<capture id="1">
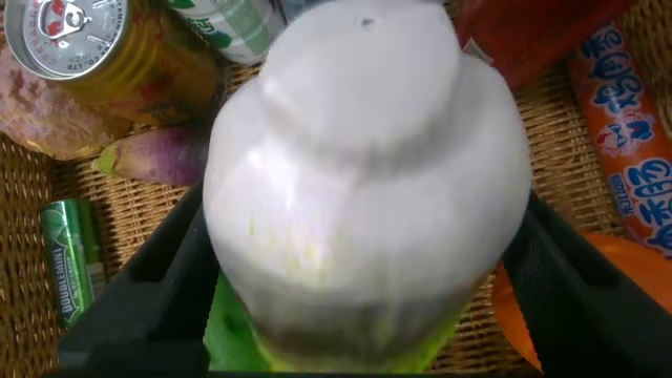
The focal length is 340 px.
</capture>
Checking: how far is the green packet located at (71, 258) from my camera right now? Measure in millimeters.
around 219 millimeters

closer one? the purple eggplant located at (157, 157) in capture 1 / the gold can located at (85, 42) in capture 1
the gold can

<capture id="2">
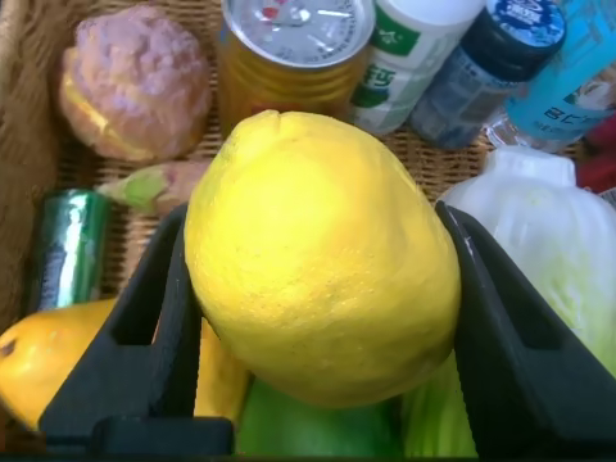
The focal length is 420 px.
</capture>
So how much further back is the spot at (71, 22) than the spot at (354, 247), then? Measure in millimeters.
around 132 millimeters

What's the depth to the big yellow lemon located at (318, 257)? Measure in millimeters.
around 83 millimeters

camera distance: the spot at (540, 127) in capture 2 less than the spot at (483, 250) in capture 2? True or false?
false

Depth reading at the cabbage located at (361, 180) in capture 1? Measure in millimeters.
around 65 millimeters

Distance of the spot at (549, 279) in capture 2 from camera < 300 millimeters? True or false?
true

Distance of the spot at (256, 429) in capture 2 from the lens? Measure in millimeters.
around 148 millimeters

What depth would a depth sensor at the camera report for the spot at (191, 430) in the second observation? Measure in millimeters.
around 66 millimeters

